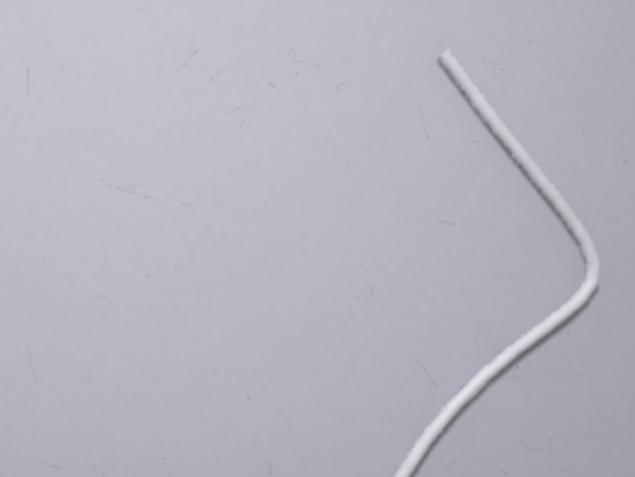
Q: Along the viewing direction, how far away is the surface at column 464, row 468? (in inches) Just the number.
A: 8.9
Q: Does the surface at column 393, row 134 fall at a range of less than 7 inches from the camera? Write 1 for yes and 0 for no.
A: 0
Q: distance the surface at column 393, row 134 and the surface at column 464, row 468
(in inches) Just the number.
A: 4.5
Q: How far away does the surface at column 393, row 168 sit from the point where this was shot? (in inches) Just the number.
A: 8.7
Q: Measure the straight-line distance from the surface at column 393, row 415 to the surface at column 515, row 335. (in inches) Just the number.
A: 2.0
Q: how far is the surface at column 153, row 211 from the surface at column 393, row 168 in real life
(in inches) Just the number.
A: 3.2
